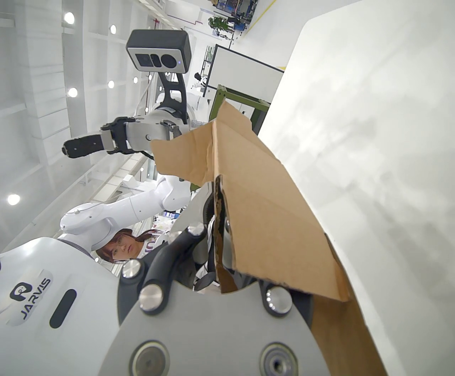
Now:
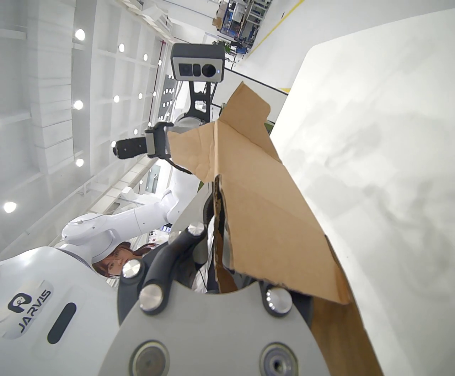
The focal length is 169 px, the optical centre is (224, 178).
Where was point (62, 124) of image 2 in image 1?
[58, 113]
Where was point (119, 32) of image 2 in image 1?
[110, 13]
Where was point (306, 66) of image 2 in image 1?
[302, 42]
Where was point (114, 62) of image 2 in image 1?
[107, 45]
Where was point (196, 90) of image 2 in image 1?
moved
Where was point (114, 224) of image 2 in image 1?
[111, 213]
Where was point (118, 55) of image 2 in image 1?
[110, 38]
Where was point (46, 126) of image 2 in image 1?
[42, 116]
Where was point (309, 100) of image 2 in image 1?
[304, 79]
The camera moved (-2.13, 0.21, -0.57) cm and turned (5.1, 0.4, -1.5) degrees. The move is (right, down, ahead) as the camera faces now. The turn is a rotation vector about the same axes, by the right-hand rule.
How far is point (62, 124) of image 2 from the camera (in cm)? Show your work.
Match in image 1: (58, 113)
Lens distortion: too large to triangulate
Estimated depth ≈ 385.2 cm
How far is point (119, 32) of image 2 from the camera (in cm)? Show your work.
Match in image 1: (110, 13)
Lens distortion: too large to triangulate
Estimated depth ≈ 423.4 cm
